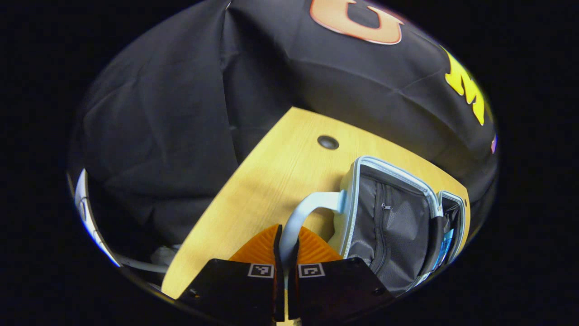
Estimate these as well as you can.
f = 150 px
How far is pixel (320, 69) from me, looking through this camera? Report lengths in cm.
Estimated at 28.6 centimetres.

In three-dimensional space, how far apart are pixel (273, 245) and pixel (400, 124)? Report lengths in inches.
Approximately 18.0 inches.

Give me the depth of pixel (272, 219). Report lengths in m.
0.180 metres, roughly.

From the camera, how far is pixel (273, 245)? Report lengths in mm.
95 millimetres or so.

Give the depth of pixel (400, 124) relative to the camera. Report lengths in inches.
Around 12.5 inches.

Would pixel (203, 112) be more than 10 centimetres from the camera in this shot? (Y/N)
Y

